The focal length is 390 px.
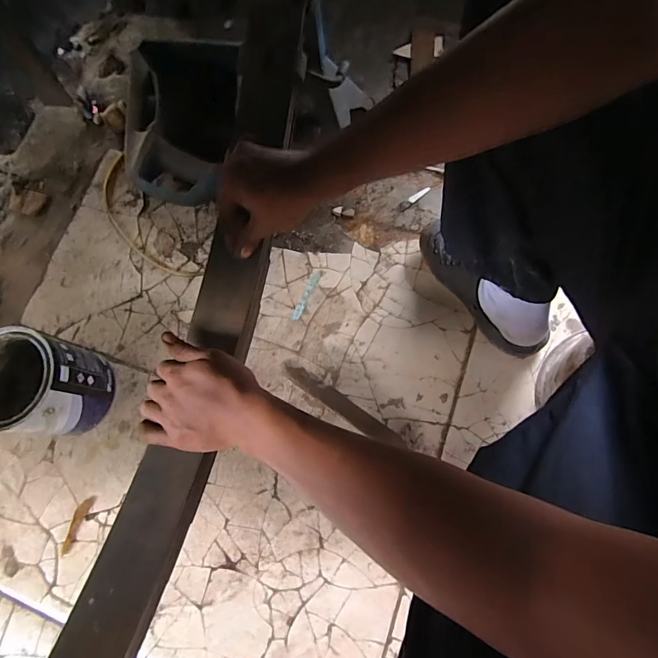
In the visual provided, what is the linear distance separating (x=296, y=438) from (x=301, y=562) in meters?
0.378

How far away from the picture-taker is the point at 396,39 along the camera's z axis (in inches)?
34.06

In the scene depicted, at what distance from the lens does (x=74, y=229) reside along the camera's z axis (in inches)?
29.48

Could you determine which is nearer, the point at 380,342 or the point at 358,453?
the point at 358,453

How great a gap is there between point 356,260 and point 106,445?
0.535 meters

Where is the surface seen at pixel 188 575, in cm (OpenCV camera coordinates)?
(-21.4, 37.4, 58.0)

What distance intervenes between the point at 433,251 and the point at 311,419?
0.428 m

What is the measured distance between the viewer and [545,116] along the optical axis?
30.4 cm

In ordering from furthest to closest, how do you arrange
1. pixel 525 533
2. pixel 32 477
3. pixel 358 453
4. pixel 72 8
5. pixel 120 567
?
pixel 32 477 → pixel 120 567 → pixel 358 453 → pixel 525 533 → pixel 72 8

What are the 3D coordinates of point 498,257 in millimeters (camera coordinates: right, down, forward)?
(222, -93, 525)

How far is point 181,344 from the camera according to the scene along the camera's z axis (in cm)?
40.7

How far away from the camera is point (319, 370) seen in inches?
26.28

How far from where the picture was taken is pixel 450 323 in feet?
2.181

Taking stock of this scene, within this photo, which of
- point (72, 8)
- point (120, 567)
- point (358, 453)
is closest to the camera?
point (72, 8)

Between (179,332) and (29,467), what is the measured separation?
12.70 inches

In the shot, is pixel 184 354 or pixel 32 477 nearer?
pixel 184 354

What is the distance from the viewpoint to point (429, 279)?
69.4 centimetres

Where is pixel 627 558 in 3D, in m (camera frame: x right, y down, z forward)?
(0.137, 0.106, 0.182)

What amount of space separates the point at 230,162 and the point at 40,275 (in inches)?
22.62

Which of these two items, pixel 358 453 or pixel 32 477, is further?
pixel 32 477

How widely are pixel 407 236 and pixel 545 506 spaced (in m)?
0.572

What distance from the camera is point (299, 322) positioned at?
2.275 feet

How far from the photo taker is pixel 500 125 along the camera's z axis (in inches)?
12.42
